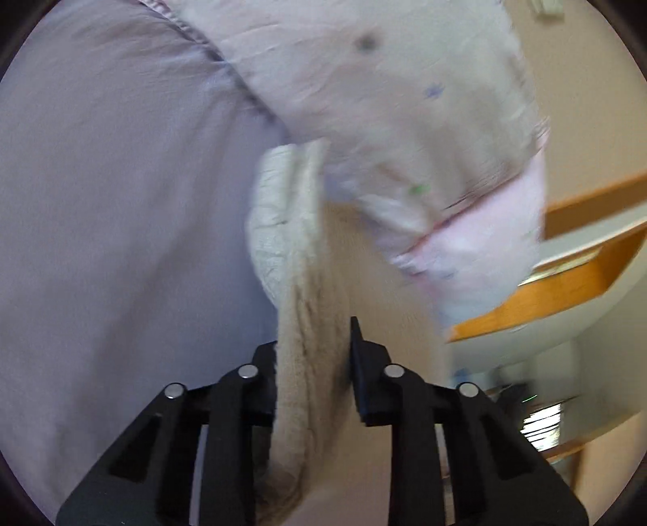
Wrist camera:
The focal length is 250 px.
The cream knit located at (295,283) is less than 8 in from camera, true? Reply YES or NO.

YES

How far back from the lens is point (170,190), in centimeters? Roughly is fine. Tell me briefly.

From the viewpoint of this photo, point (170,190) is 9 cm away.

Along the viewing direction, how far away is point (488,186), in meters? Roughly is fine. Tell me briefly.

The distance from the camera to point (488,186) is 0.31 m.

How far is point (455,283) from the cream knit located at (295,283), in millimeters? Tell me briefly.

A string stretched from point (455,283) to the cream knit located at (295,283) would measure 461 mm.

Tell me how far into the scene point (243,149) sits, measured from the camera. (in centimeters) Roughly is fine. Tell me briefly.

The depth of point (243,149) is 14 cm.

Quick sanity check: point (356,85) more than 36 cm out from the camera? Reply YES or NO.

NO

